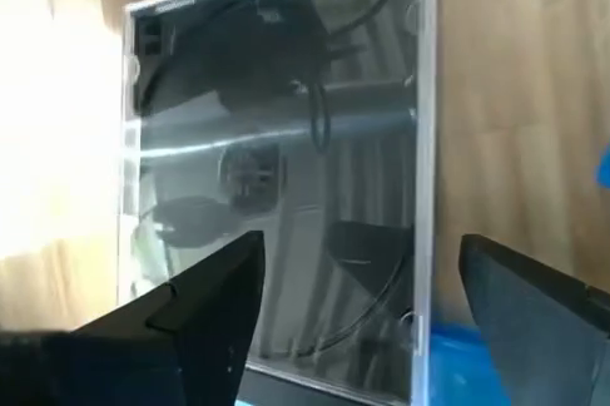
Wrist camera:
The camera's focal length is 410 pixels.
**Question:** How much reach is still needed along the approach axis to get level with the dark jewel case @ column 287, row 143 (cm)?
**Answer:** roughly 4.8cm

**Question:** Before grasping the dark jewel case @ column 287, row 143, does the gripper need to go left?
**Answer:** yes

